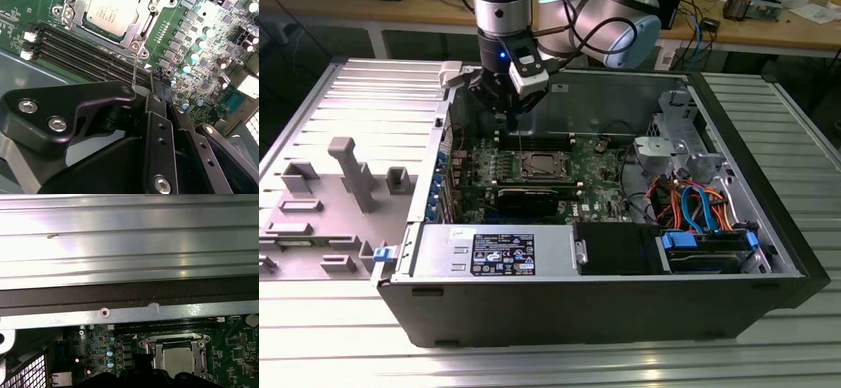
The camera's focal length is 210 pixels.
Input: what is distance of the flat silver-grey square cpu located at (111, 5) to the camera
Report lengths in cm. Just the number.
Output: 18.5
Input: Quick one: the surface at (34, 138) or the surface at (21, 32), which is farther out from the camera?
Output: surface at (21, 32)
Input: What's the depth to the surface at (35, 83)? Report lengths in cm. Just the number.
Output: 20.7
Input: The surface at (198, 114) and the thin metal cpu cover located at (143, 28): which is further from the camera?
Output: surface at (198, 114)
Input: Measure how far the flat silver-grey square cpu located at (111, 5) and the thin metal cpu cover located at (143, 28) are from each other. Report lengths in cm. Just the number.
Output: 3.5
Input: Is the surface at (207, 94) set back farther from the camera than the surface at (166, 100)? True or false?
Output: true
